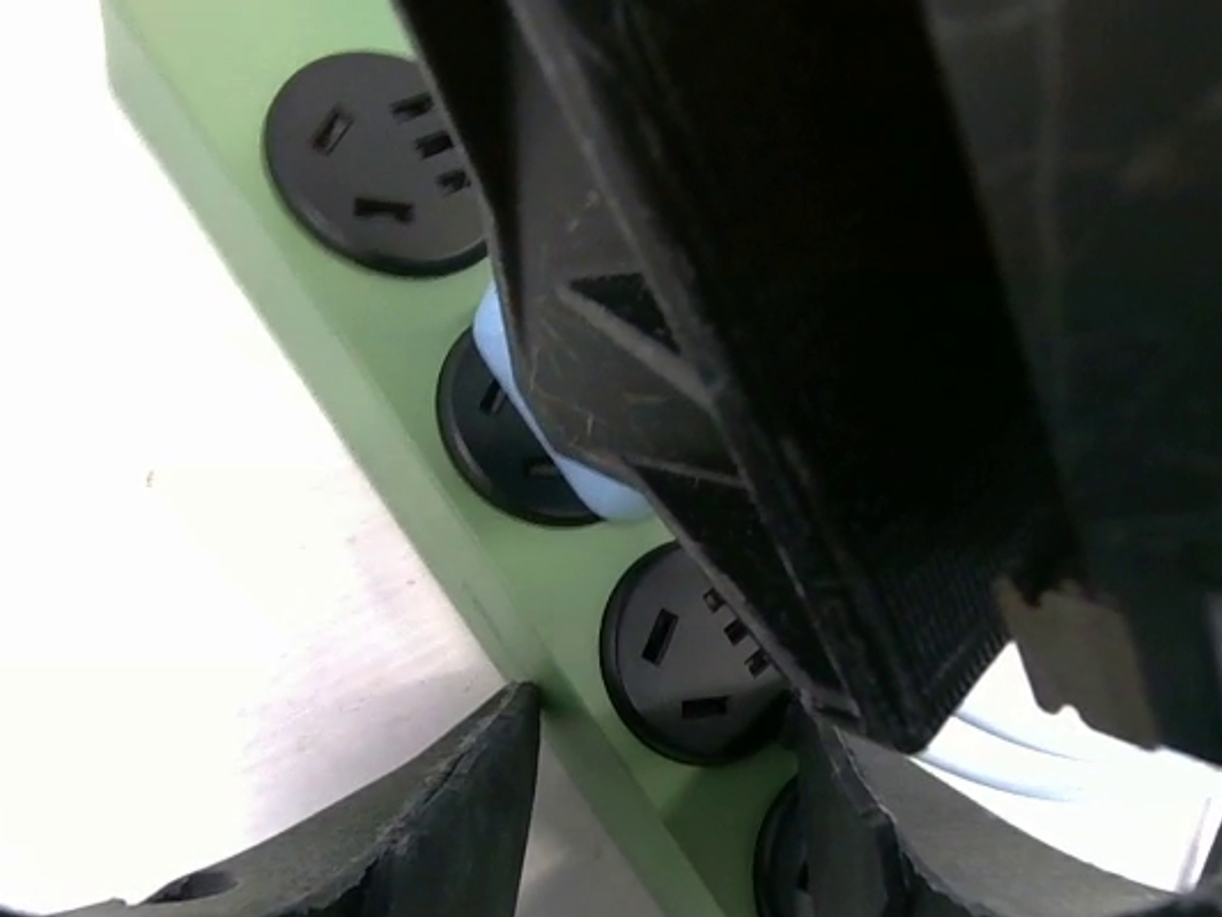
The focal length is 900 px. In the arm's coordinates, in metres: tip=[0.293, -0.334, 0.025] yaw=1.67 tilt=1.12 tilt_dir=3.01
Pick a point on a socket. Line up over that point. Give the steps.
Socket: pixel (361, 150)
Going straight down, the gripper lands at: (666, 706)
Offset right in the image ≈ -0.055 m
Offset up in the image ≈ 0.080 m
Image right, in the arm's axes = (cos(yaw), sin(yaw)) = (cos(1.67), sin(1.67)) = (-0.099, 0.995)
Image up, in the arm's axes = (-sin(yaw), cos(yaw)) = (-0.995, -0.099)
Move = offset right × image right + offset up × image up = -0.055 × (-0.099, 0.995) + 0.080 × (-0.995, -0.099) = (-0.074, -0.063) m
Target = tip + move = (0.293, -0.334) + (-0.074, -0.063) = (0.219, -0.397) m
Distance to move = √((-0.074)² + (-0.063)²) = 0.097 m
Lined up to begin with (within 0.02 m)? 0.097 ≥ 0.02, so no
